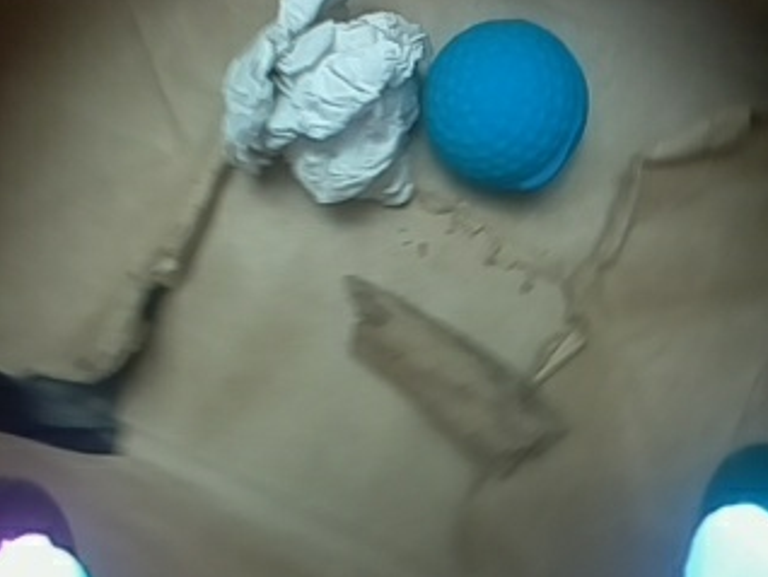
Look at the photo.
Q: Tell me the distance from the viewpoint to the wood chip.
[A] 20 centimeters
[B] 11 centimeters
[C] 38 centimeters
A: A
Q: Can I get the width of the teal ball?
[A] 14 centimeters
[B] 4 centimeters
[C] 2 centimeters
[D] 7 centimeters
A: B
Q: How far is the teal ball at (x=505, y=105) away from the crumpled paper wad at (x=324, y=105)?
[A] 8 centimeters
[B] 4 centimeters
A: B
